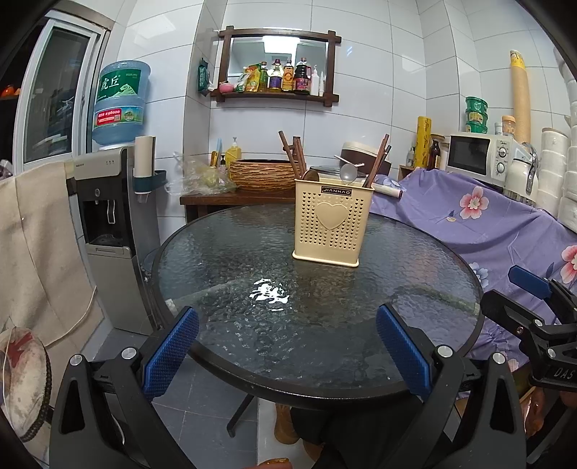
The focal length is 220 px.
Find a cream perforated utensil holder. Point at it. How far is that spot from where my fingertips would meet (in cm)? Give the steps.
Where the fingertips would meet: at (287, 300), depth ≈ 13.1 cm
Cream perforated utensil holder: at (331, 212), depth ≈ 38.8 cm
Ahead = object depth - fingertip depth = 38.8 - 13.1 = 25.7 cm
Right of the fingertips ≈ 7.8 cm
Down from the fingertips ≈ -8.8 cm
Total distance = √(ahead² + right² + down²) = √(25.7² + 7.8² + (-8.8)²) = 28.3 cm
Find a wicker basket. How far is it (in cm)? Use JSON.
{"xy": [251, 175], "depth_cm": 94.3}
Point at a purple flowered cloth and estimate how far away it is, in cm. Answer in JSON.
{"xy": [461, 220], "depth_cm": 73.2}
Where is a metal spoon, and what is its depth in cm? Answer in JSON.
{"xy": [347, 173], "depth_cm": 41.5}
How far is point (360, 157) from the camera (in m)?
1.096
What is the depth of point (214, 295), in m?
0.320
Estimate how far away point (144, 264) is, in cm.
84.6
